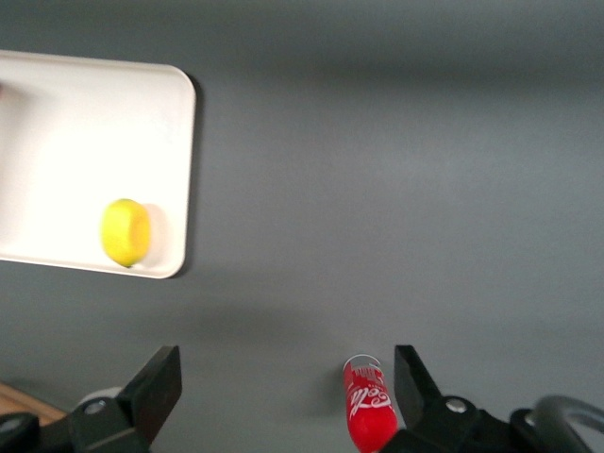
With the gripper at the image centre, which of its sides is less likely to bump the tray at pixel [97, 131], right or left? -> right
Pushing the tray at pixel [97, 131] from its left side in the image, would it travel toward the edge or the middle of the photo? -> the middle
